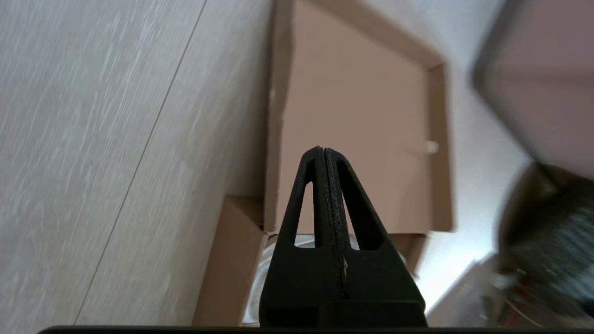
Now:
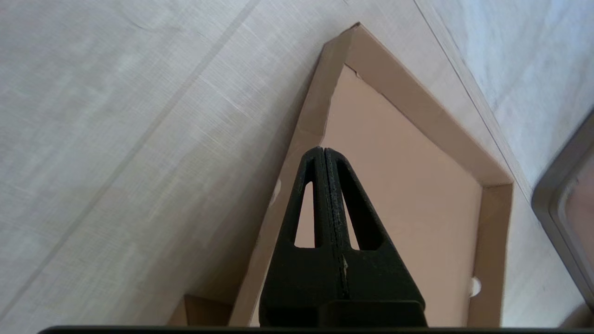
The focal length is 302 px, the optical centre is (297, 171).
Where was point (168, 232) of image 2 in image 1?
[220, 147]
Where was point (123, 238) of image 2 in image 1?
[194, 156]
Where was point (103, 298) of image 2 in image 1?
[193, 197]
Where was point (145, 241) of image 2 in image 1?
[208, 156]
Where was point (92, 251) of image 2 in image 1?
[179, 167]
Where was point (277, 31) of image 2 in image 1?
out of view
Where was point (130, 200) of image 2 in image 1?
[191, 132]
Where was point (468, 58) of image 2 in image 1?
out of view
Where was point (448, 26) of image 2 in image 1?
out of view
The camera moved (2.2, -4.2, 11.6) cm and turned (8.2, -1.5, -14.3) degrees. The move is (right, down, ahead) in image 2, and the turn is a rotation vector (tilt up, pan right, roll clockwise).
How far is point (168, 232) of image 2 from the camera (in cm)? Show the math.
Match in image 1: (220, 147)
Lens distortion: small
With the camera's turn undone = (220, 147) rotated by (-8.2, 1.5, 14.3) degrees = (232, 173)
Parallax in x = 232 - 168 = 64 px
Pixels from centre = 232 - 297 = -65 px
Depth = (focal length · move right - pixels from centre · move ahead) / parallax = (302 · 2.2 - (-65) · 11.6) / 64 = (664.4 - (-754)) / 64 = 1418.4 / 64 = 22.2 cm
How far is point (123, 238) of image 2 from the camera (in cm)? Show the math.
Match in image 1: (194, 156)
Lens distortion: small
With the camera's turn undone = (194, 156) rotated by (-8.2, 1.5, 14.3) degrees = (204, 175)
Parallax in x = 204 - 123 = 81 px
Pixels from centre = 204 - 297 = -93 px
Depth = (focal length · move right - pixels from centre · move ahead) / parallax = (302 · 2.2 - (-93) · 11.6) / 81 = (664.4 - (-1078.8)) / 81 = 1743.2 / 81 = 21.5 cm
